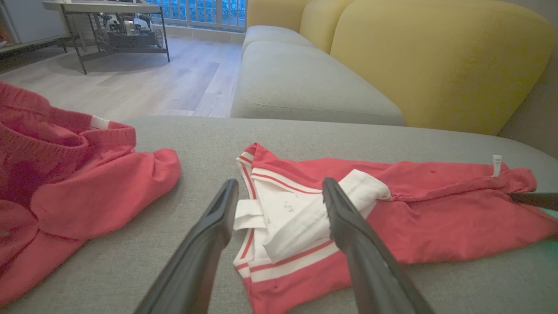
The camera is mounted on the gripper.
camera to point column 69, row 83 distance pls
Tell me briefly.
Somewhere near 1396mm.

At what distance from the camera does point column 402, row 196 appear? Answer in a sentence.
Its depth is about 246mm.

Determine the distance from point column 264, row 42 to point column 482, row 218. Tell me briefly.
About 1431mm, straight-line.

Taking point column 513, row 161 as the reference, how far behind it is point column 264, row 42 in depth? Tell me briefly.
Approximately 938mm.

